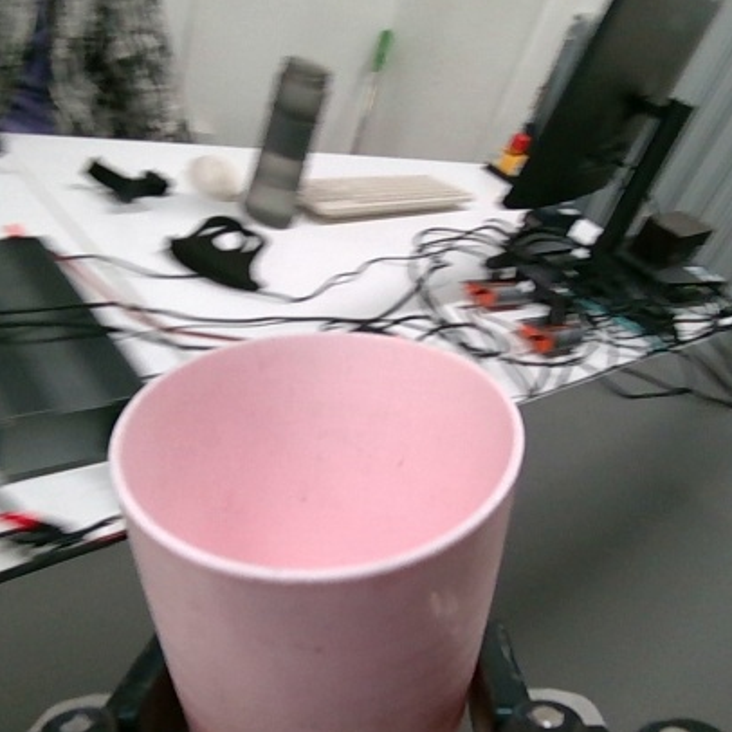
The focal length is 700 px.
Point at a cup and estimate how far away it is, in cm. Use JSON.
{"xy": [312, 484], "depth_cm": 15.4}
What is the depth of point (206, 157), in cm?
101.5
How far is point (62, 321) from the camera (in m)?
0.552
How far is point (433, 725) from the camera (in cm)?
11.8
